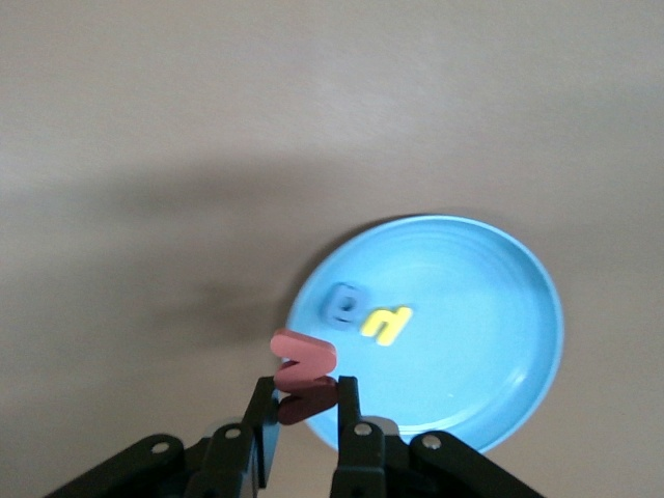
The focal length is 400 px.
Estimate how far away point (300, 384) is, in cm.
15.4
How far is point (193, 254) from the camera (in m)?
0.276
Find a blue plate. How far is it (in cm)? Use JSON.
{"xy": [454, 306], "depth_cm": 29.5}
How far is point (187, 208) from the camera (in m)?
0.268
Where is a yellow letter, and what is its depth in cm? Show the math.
Pixel: (384, 322)
Endpoints: (372, 312), (400, 331)
Apparent size = √((400 − 372)² + (331 − 312)²) = 34 px
True size ≈ 2.5 cm
Depth = focal length × true size / apparent size = 400 × 2.5 / 34 = 29.4 cm
